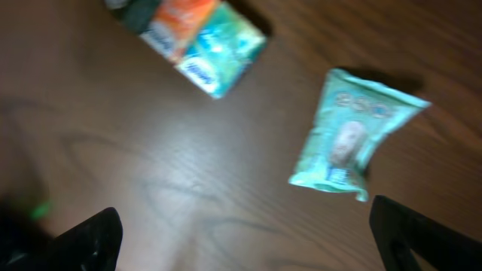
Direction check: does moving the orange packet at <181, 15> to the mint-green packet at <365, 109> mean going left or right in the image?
right
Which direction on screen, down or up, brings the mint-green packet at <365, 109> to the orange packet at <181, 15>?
up
